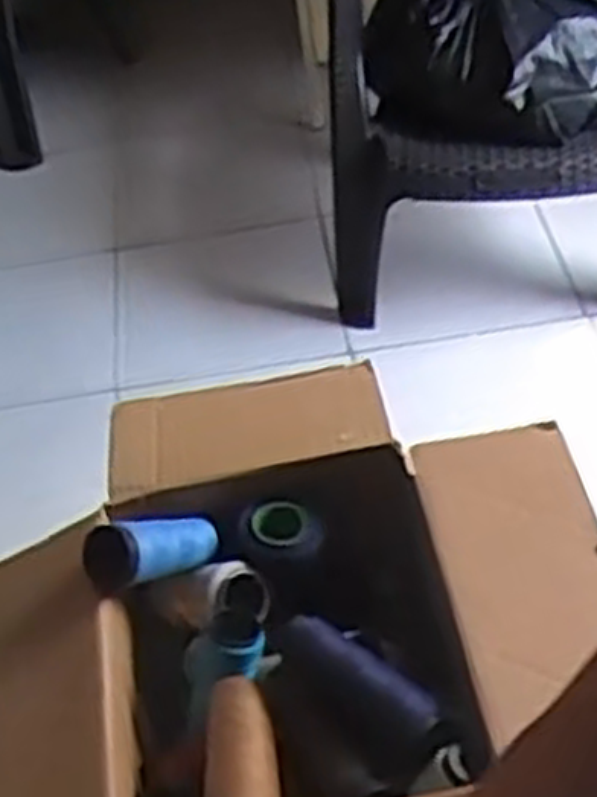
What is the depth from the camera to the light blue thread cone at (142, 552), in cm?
83.8
